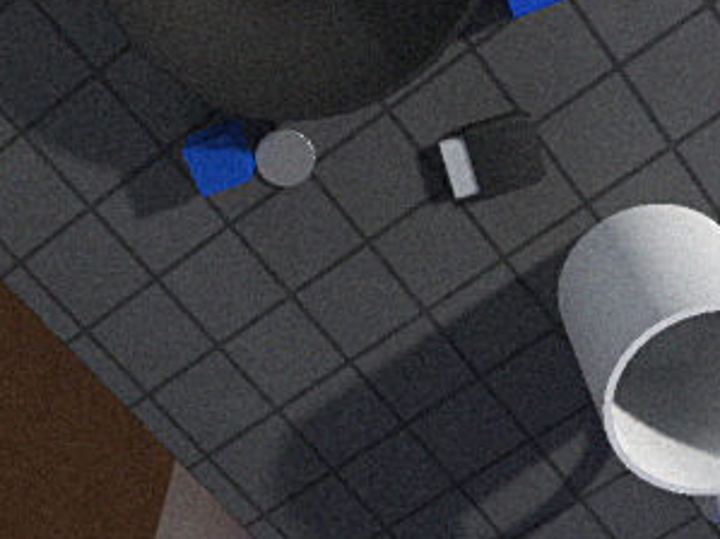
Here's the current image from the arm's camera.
The distance from the camera to the coin at x=285, y=157 is 0.434 metres.
The camera sees the spot at x=92, y=431 at a depth of 1.260 metres.
The Euclidean distance from the coin at x=285, y=157 to the plug at x=494, y=155 measures 0.085 metres.
When the spot at x=449, y=499 and the plug at x=494, y=155 are compared by camera distance, the farther is the spot at x=449, y=499.
Measured from the camera, the cube at x=217, y=157 is 0.414 metres away.
